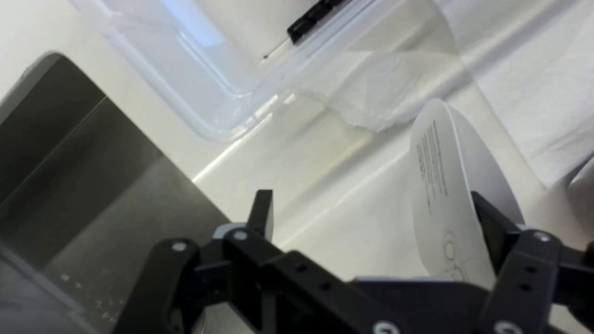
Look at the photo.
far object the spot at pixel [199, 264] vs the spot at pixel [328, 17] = spot at pixel [328, 17]
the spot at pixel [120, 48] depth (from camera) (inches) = 5.5
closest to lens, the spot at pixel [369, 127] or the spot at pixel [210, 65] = spot at pixel [210, 65]
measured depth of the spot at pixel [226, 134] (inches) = 6.0
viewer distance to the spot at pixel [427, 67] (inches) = 9.7
